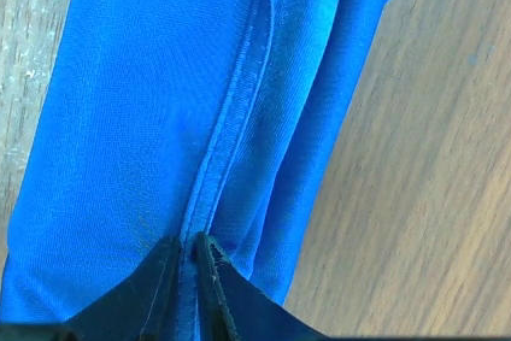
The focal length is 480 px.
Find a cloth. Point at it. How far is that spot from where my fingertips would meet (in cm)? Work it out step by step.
Where the fingertips would meet: pixel (183, 245), depth ≈ 14.9 cm
Cloth: pixel (224, 11), depth ≈ 12.5 cm
Forward = object depth − fingertip depth = 12.5 − 14.9 = -2.4 cm
Right of the fingertips ≈ 1.1 cm
Down from the fingertips ≈ -6.5 cm
Total distance = √(forward² + right² + down²) = √((-2.4)² + 1.1² + (-6.5)²) = 7.0 cm
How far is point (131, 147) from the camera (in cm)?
13.7
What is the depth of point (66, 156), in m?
0.14
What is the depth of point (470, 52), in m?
0.14
